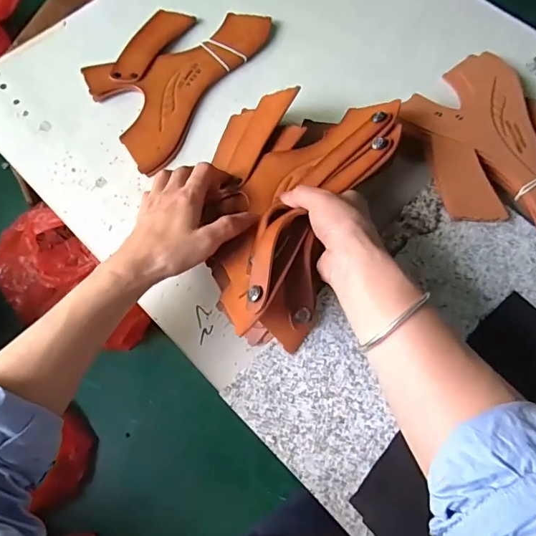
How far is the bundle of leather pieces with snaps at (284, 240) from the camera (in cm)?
38.2
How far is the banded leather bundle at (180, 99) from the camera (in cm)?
49.1
